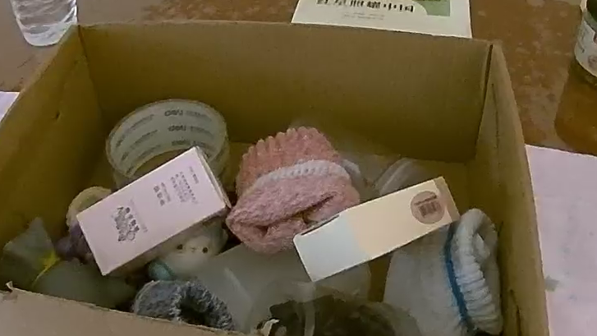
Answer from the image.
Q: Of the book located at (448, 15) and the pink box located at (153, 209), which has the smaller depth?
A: the pink box
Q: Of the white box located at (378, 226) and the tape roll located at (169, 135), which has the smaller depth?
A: the white box
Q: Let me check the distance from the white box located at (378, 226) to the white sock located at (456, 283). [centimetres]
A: about 5.9 cm
